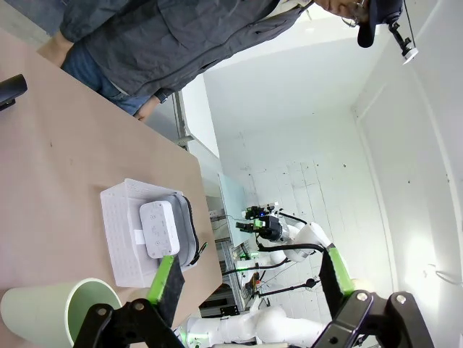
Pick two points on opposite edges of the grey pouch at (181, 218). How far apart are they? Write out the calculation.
Real span ≈ 18.4 cm
Edges: (173, 194), (195, 261)
Span in pixels = √((195 - 173)² + (261 - 194)²) = 71 px
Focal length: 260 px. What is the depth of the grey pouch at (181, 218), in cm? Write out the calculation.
Depth = focal length × real span / span in pixels = 260 × 18.4 / 71 = 67.4 cm
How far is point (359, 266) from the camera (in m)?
3.253
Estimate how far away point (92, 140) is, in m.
0.497
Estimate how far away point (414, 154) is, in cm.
220.7
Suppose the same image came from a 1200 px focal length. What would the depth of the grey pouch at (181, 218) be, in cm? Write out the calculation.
Depth = focal length × real span / span in pixels = 1200 × 18.4 / 71 = 311.0 cm
